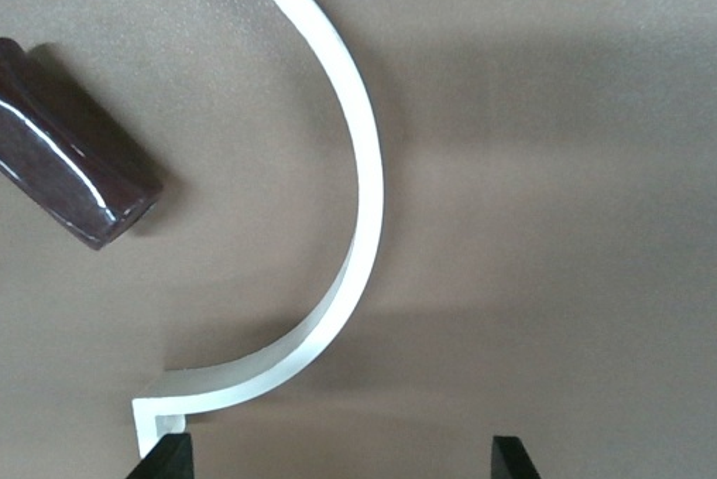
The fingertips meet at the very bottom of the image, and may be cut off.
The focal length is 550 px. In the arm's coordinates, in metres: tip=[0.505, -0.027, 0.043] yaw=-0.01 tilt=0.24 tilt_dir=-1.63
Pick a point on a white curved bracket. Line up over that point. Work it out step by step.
White curved bracket: at (194, 390)
Going straight down, the gripper lands at: (350, 380)
Offset right in the image ≈ -0.054 m
Offset up in the image ≈ 0.007 m
Image right, in the arm's axes = (cos(yaw), sin(yaw)) = (cos(-0.01), sin(-0.01)) = (1.000, -0.010)
Image up, in the arm's axes = (-sin(yaw), cos(yaw)) = (0.010, 1.000)
Move = offset right × image right + offset up × image up = -0.054 × (1.000, -0.010) + 0.007 × (0.010, 1.000) = (-0.054, 0.008) m
Target = tip + move = (0.505, -0.027) + (-0.054, 0.008) = (0.451, -0.019) m
Length of the move = √((-0.054)² + 0.008²) = 0.055 m
Lined up already (within 0.02 m)? 0.055 ≥ 0.02, so no
